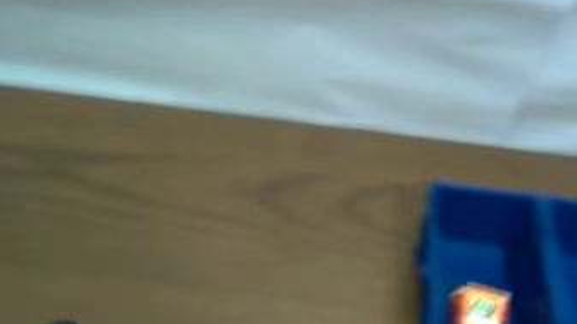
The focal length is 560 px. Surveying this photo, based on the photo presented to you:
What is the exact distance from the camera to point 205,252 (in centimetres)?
51.7

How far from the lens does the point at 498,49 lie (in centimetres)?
49.2

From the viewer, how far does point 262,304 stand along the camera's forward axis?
48.6cm

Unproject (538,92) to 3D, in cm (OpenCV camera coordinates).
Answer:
(24.5, -6.8, 52.4)

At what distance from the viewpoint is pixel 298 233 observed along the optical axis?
531 mm

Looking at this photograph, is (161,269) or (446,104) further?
(446,104)

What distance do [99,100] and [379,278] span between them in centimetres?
36.2

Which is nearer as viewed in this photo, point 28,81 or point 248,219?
point 248,219

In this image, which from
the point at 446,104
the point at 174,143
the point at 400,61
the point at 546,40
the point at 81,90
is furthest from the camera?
the point at 81,90

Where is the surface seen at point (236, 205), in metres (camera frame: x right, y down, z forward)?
(-0.048, 0.042, 0.549)

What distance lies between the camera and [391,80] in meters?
0.547

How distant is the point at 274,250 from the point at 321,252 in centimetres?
4.3

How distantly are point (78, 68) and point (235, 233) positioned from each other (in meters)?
0.256

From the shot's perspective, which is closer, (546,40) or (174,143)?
(546,40)

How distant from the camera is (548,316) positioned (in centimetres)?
39.6

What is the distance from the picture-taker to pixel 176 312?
481mm

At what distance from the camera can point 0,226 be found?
53.2 centimetres

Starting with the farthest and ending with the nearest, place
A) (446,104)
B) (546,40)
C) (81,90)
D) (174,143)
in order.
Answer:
(81,90) → (174,143) → (446,104) → (546,40)

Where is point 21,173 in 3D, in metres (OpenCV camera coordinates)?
(-0.258, 0.011, 0.572)

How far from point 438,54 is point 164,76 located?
0.939ft

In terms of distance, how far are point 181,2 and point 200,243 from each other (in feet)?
0.725

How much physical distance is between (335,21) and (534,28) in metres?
0.177

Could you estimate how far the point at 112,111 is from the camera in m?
0.626
